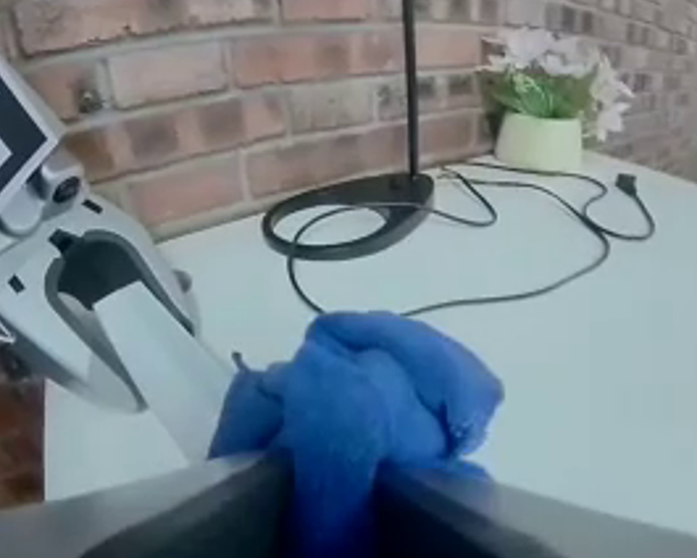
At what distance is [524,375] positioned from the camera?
0.724 feet

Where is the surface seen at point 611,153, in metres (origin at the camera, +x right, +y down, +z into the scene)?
(0.686, -0.316, 0.894)

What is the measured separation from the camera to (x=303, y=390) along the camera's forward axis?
0.108 meters

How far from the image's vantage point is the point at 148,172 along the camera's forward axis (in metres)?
0.350

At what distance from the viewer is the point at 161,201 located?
370 millimetres

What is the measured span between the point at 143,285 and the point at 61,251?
5.4 cm

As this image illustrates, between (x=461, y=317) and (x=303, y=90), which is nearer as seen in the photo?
(x=461, y=317)

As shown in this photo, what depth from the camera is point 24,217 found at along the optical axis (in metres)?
0.169

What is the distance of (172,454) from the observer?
18.2 cm

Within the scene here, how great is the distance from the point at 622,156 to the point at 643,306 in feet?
3.045

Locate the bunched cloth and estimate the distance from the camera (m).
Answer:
(364, 404), 0.104 m

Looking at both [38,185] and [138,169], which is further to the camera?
[138,169]

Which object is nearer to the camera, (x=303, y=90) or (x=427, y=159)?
(x=303, y=90)

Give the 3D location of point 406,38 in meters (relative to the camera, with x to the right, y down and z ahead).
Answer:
(0.061, -0.243, 0.358)

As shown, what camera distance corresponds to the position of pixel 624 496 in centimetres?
15.1

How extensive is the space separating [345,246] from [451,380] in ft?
0.767

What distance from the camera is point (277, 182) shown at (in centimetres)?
43.4

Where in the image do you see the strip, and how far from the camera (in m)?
(156, 356), 0.208 m

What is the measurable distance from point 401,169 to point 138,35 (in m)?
0.359
